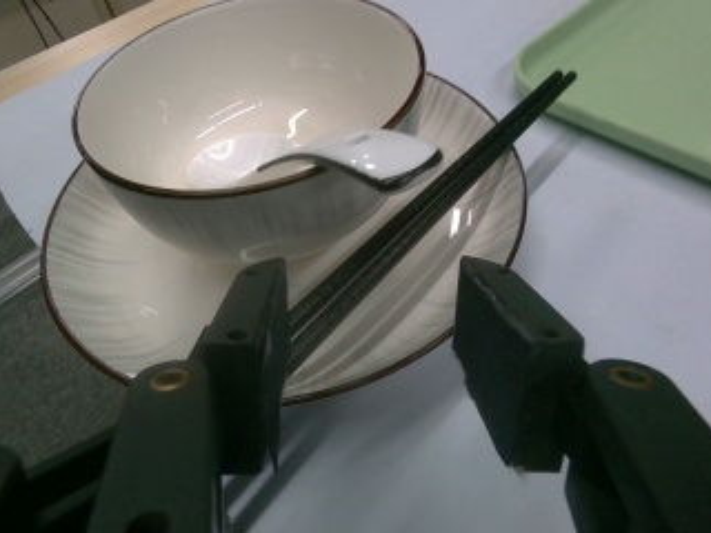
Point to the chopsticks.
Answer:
(434, 189)

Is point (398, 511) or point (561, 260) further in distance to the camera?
point (561, 260)

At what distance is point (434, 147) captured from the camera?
102mm

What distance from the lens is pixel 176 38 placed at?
18.7 centimetres

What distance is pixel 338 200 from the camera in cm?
13.6

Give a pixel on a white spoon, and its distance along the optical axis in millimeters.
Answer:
[345, 156], 108 millimeters

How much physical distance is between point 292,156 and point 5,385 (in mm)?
1092

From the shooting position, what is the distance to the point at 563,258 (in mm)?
193

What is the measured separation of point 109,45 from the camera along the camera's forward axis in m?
0.384

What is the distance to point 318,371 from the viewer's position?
0.154 metres

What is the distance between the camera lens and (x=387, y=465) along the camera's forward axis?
0.150m

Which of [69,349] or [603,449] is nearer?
[603,449]

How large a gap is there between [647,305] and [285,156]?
140mm

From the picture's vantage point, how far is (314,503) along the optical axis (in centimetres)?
14.4

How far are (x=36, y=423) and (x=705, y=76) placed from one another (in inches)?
42.38

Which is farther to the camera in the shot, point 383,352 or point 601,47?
point 601,47

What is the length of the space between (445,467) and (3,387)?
42.89 inches

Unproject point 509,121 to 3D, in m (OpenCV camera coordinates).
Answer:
(0.059, -0.056, 0.188)

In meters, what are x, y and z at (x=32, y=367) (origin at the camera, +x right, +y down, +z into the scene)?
(-0.668, 0.209, 0.951)
